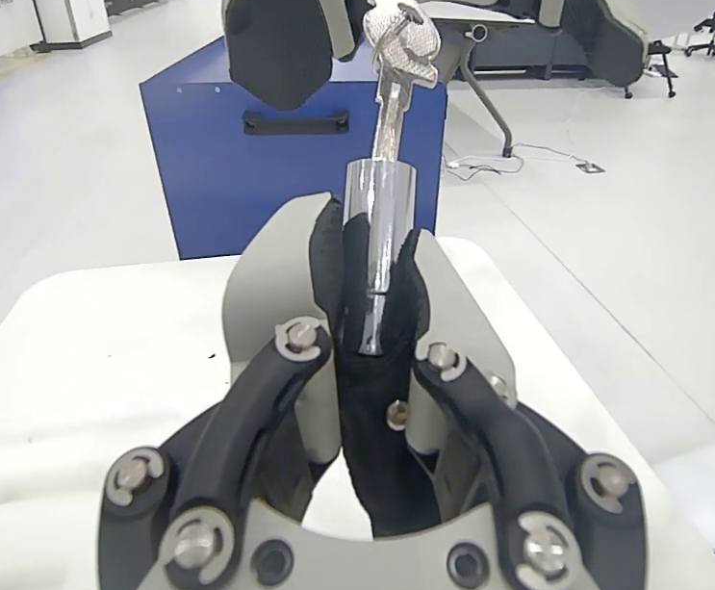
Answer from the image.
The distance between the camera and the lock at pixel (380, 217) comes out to 11.3cm.
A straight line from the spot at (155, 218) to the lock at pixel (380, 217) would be 207.0cm long.
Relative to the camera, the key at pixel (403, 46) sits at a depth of 11.9cm.
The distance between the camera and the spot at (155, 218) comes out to 196.6cm.
